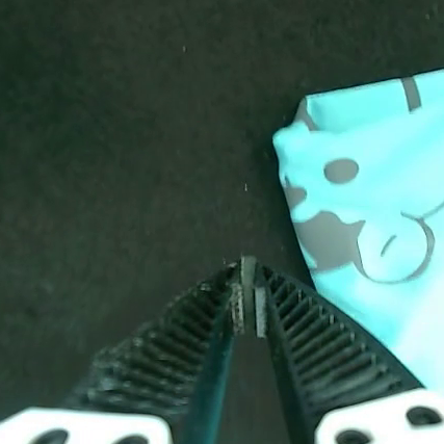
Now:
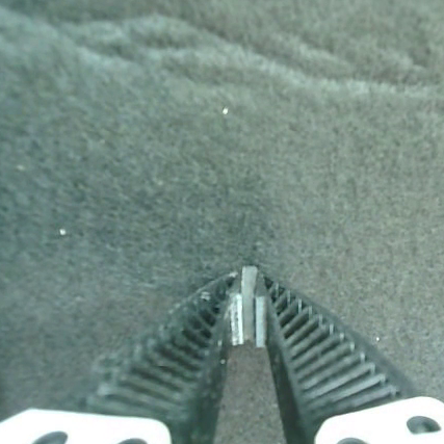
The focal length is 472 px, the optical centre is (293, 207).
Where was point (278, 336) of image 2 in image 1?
on the gripper
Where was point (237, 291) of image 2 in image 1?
moved
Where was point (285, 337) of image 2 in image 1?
on the gripper
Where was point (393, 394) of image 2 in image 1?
on the gripper
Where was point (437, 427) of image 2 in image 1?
on the gripper
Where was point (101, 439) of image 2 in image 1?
on the gripper
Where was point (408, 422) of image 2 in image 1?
on the gripper
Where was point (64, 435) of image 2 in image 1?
on the gripper
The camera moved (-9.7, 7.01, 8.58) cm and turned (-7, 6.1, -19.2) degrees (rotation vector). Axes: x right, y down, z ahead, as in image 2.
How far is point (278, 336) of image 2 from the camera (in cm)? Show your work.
In image 1: it moves with the camera, so can't triangulate
Depth ≈ 10.2 cm
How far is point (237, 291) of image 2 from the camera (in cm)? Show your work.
In image 1: it moved, so can't triangulate
Depth ≈ 12.1 cm
